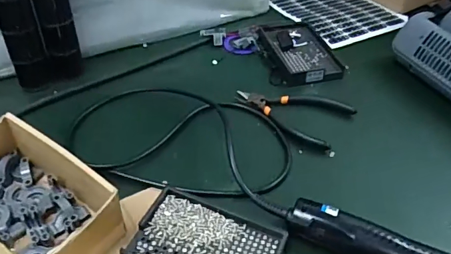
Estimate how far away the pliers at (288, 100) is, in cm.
57.6
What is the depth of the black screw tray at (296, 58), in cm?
66.8
